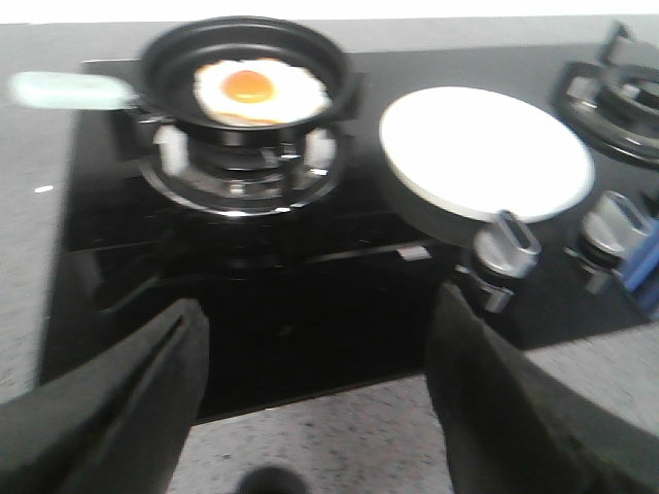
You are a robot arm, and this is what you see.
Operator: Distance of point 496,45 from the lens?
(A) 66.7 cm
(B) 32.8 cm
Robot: A
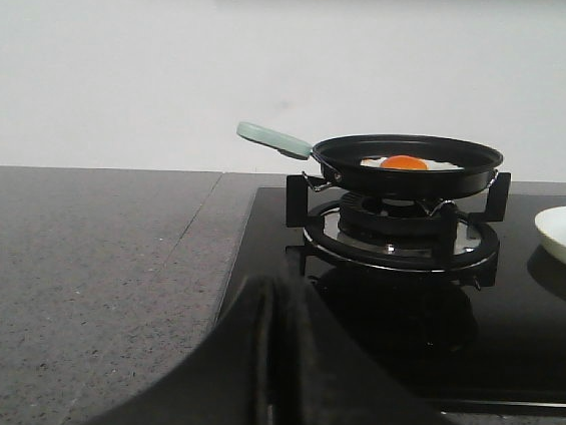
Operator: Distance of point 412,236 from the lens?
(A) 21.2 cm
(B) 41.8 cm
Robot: B
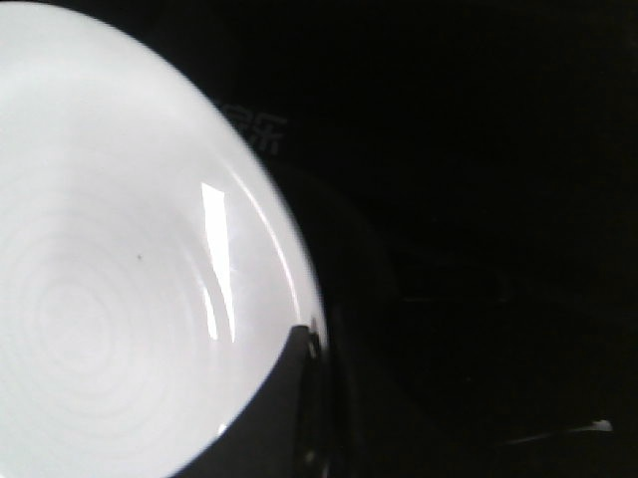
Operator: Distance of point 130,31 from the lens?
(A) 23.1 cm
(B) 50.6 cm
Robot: A
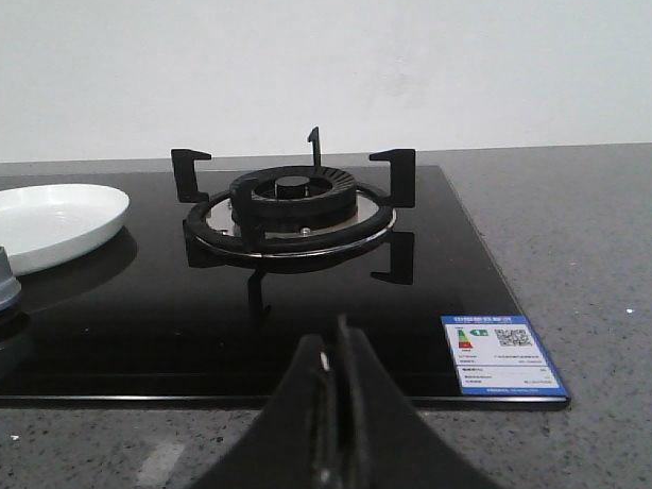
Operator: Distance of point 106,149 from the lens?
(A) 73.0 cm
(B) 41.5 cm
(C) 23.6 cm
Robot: A
